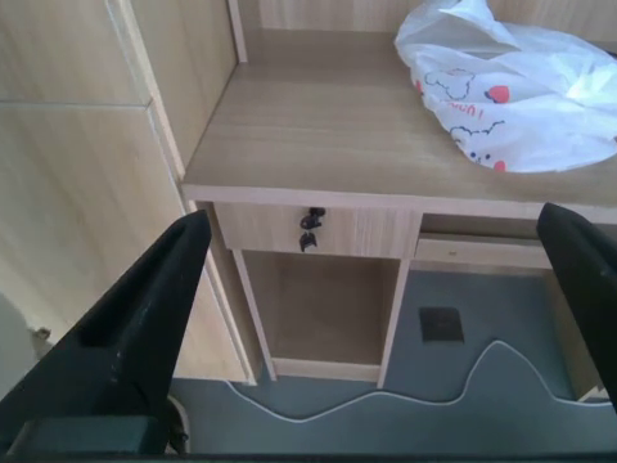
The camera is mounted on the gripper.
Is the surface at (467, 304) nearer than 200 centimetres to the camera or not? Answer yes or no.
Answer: yes
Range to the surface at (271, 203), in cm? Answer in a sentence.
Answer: The surface at (271, 203) lies at roughly 52.2 centimetres from the camera.
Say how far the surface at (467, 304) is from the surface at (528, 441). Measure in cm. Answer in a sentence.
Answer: The estimated distance from the surface at (528, 441) to the surface at (467, 304) is 34.0 centimetres.
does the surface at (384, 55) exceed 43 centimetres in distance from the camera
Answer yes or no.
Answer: yes
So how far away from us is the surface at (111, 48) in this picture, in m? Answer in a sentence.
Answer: The camera sees the surface at (111, 48) at a depth of 0.403 metres.
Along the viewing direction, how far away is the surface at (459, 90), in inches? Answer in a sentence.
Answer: Relative to the camera, the surface at (459, 90) sits at a depth of 20.5 inches.
